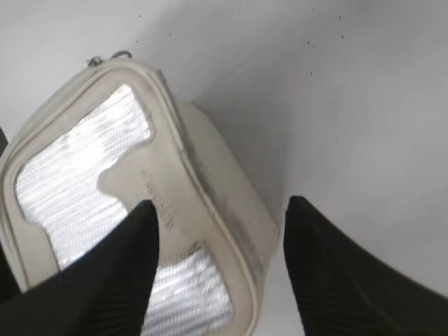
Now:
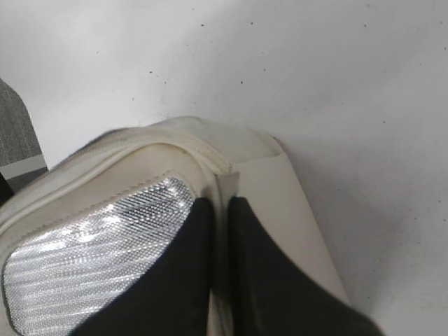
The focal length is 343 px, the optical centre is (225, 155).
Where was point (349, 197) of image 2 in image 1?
[255, 127]
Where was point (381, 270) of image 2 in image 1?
[283, 169]
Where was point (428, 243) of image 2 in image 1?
[306, 143]
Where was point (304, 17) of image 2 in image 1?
[207, 23]
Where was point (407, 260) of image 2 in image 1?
[296, 157]
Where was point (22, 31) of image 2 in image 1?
[2, 66]
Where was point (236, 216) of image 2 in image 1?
on the gripper
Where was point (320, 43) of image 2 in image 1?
[220, 37]
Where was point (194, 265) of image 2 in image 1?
on the gripper
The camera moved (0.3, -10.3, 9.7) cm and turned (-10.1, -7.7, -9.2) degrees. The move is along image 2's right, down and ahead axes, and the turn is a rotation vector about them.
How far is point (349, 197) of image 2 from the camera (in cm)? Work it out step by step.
Same point in image 1: (255, 127)
Lens distortion: small
Without the rotation = (255, 127) rotated by (10.1, 7.7, 9.2) degrees = (313, 73)
Parallax in y = 73 − 197 = -124 px
Pixels from centre = 73 − 155 = -82 px
Depth = (focal length × move down − pixels from centre × move ahead) / parallax = (343 × (-10.3) − (-82) × 9.7) / (-124) = (-3532.9 − (-795.4)) / (-124) = -2737.5 / (-124) = 22.1 cm
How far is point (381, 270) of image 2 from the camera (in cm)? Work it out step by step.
Same point in image 1: (283, 169)
Lens distortion: small
Without the rotation = (283, 169) rotated by (10.1, 7.7, 9.2) degrees = (334, 121)
Parallax in y = 121 − 270 = -149 px
Pixels from centre = 121 − 155 = -34 px
Depth = (focal length × move down − pixels from centre × move ahead) / parallax = (343 × (-10.3) − (-34) × 9.7) / (-149) = (-3532.9 − (-329.8)) / (-149) = -3203.1 / (-149) = 21.5 cm
